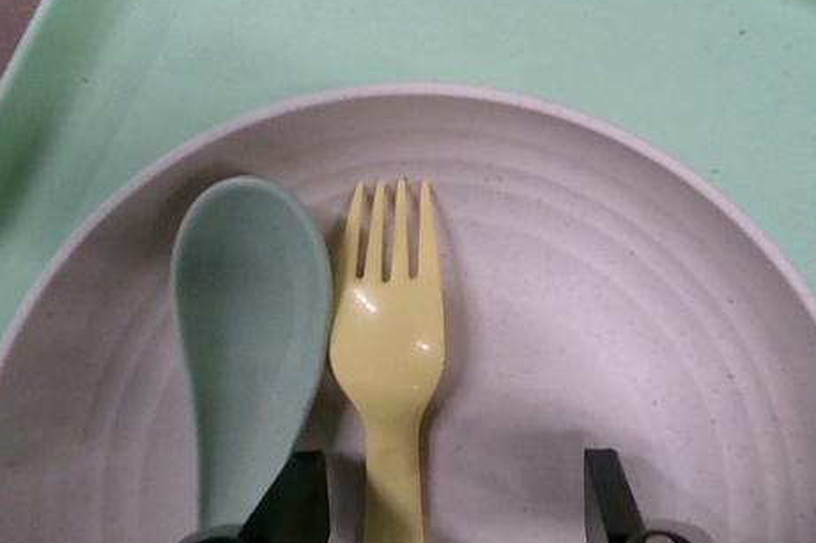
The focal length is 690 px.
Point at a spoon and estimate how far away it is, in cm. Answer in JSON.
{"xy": [250, 248], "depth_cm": 15.9}
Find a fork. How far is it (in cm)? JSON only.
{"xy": [386, 335], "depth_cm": 16.2}
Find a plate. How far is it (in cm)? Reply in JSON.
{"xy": [627, 317], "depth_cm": 16.5}
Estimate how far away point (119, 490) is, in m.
0.166
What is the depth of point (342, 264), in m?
0.164
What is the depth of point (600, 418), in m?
0.164
